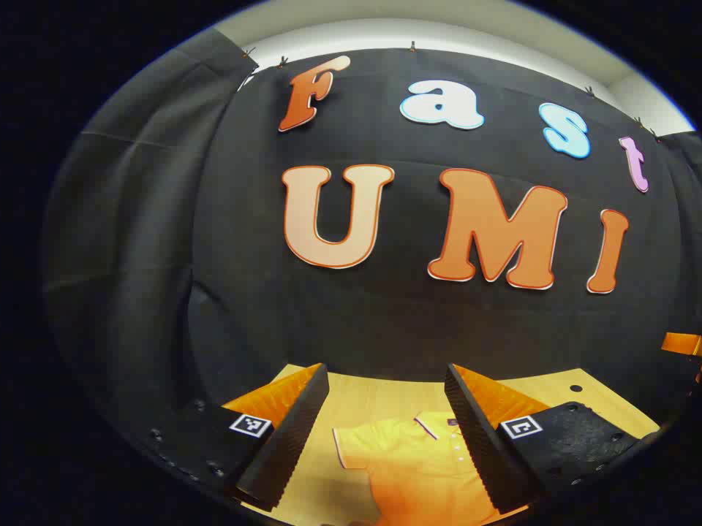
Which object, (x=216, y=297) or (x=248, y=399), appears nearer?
(x=248, y=399)

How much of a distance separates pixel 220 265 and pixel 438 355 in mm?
708

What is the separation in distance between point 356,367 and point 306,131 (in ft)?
2.776

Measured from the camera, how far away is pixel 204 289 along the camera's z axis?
62.4 centimetres

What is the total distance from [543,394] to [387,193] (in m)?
0.779

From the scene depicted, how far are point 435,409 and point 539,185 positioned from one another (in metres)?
0.748

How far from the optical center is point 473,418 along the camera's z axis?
0.074 m

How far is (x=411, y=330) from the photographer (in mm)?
600

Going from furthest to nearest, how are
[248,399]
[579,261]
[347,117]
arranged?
[347,117] → [579,261] → [248,399]

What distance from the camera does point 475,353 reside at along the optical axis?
56.0cm

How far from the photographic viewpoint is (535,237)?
45.2cm

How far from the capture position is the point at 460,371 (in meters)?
0.120

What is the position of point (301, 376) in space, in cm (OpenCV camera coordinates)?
(-3.3, 7.9, 12.8)

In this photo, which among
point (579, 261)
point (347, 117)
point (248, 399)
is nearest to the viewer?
point (248, 399)

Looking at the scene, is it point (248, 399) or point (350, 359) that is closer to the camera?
point (248, 399)

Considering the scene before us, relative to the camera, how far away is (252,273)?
65.6cm

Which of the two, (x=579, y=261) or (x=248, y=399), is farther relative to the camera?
(x=579, y=261)

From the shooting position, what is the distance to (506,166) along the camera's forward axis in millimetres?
461

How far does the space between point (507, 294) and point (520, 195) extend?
0.982 feet

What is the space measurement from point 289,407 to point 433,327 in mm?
567

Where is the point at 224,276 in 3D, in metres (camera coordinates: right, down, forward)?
(-0.384, 0.042, 0.630)

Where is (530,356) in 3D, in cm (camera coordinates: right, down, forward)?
(52.4, 32.3, 49.2)

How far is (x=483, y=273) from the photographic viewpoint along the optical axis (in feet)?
1.710
